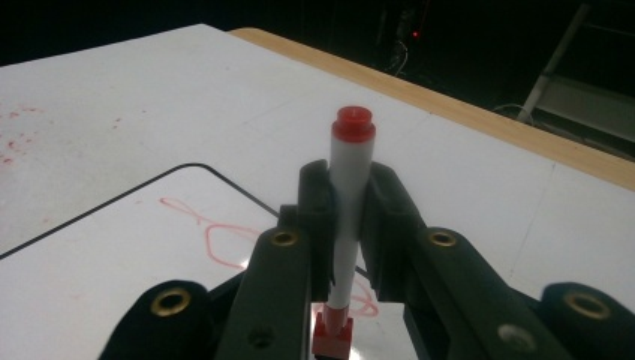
From the lens, the red scribble near 208,239 is about 195 mm away.
From the lens, the spot at 515,24 is about 1300 mm away.
From the lens, the spot at 187,137 is about 280 mm away.
From the lens, the spot at 324,312 is about 121 mm away.
From the lens, the spot at 482,66 is about 1469 mm away.
From the lens, the spot at 249,132 is about 291 mm away.
